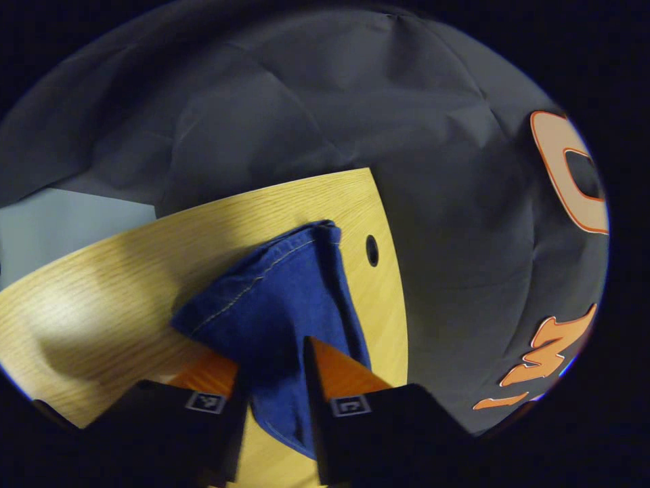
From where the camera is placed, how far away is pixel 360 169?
1.262 ft

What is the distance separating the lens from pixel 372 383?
76 mm

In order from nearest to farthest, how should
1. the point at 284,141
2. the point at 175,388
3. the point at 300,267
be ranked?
the point at 175,388, the point at 300,267, the point at 284,141

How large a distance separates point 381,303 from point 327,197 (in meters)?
0.240

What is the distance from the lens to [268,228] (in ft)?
0.536

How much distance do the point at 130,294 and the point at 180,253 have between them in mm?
40

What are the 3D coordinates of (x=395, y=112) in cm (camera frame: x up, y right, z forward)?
(26.0, 13.8, 30.5)

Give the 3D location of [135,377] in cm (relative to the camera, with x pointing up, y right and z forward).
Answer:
(-7.8, -9.1, 5.5)

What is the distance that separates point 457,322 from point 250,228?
573mm

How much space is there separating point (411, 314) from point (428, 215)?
1.063 ft

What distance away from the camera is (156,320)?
3.10 inches

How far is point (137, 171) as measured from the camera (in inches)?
16.85

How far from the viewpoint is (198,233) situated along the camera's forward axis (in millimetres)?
112

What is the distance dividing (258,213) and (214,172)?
0.415m

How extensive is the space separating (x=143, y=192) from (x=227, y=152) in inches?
17.32

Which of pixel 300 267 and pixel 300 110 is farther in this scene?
pixel 300 110

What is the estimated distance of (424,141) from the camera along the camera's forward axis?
0.323m

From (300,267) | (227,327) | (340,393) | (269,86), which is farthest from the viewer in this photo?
(269,86)

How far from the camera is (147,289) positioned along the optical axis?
7.9cm

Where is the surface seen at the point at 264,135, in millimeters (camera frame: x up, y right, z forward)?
(257, -114, 386)

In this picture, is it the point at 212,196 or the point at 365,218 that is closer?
the point at 365,218

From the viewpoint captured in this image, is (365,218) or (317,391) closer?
(317,391)

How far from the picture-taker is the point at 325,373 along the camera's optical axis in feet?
0.285
